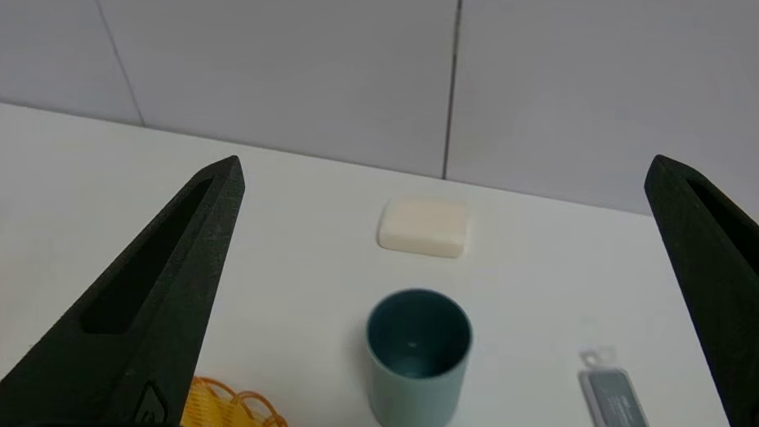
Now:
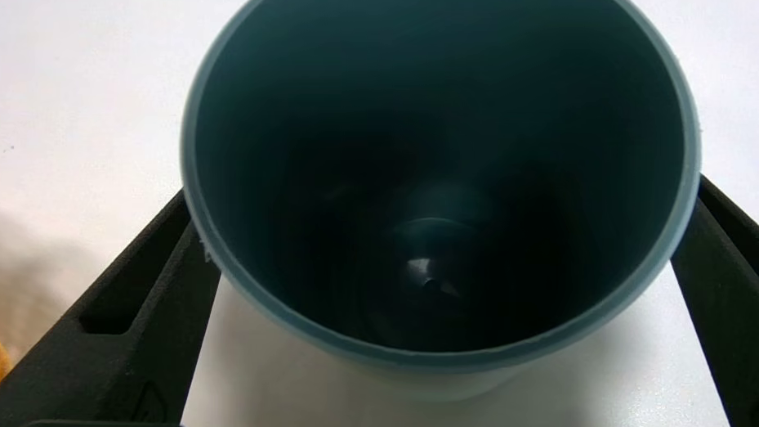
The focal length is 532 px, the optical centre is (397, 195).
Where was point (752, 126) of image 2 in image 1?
[536, 330]
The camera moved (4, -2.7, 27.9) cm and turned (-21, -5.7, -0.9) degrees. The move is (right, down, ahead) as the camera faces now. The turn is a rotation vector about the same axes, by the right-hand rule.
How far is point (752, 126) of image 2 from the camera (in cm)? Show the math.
Match in image 1: (536, 330)
Lens distortion: small
Corrected for the turn = (536, 330) rotated by (21, 5.7, 0.9) degrees = (590, 135)
Parallax in x = 590 - 752 = -162 px
Pixels from centre = 590 - 397 = 193 px
Depth = (focal length · move right - pixels from centre · move ahead) / parallax = (532 · 4 - 193 · 27.9) / (-162) = (2128 - 5384.7) / (-162) = -3256.7 / (-162) = 20.1 cm
